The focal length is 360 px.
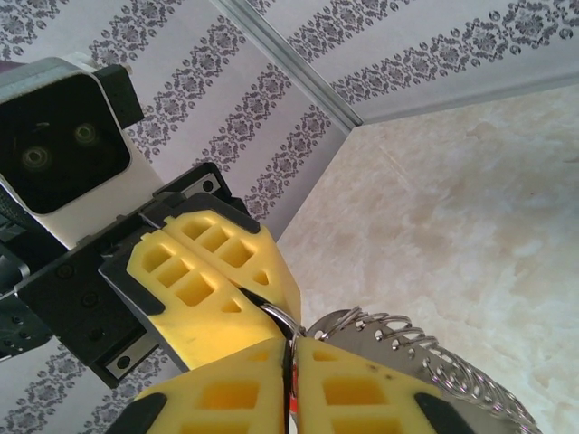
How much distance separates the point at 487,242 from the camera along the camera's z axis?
0.38 meters

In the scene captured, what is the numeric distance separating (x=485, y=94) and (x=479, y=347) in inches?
15.96

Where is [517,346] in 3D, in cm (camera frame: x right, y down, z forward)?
(19.3, 10.7, 29.8)

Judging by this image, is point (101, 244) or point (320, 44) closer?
point (101, 244)

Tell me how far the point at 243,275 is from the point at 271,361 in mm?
43

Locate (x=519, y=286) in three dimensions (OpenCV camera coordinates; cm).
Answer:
(21.2, 6.0, 32.5)

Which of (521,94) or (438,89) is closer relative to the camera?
(521,94)

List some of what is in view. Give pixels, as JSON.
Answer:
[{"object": "keyring", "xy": [398, 330]}]

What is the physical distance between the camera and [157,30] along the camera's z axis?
0.68m

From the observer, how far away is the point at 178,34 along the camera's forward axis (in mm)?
699

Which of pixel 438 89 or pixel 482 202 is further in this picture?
pixel 438 89

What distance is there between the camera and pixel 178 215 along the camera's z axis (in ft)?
0.47

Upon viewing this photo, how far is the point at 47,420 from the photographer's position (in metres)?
0.69

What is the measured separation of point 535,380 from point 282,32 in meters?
0.72

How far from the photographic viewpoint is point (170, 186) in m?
0.17

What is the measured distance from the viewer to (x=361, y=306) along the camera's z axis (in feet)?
1.54

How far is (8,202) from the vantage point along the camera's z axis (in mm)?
184

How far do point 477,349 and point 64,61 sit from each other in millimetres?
363
